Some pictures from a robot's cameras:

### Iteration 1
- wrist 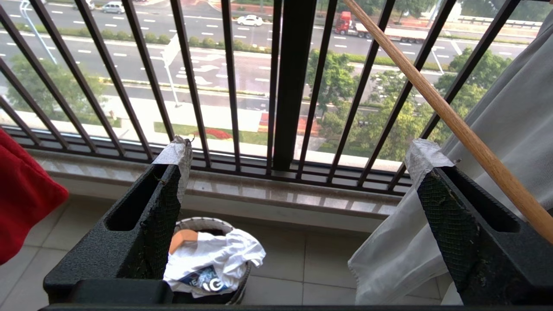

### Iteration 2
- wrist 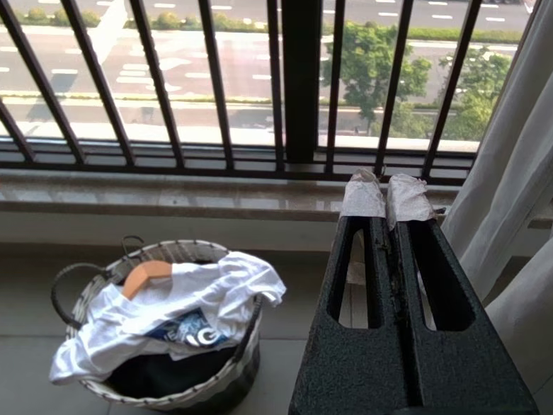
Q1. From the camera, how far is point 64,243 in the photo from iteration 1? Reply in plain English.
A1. About 1094mm from the camera.

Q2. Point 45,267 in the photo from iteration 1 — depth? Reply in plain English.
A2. Maybe 1045mm.

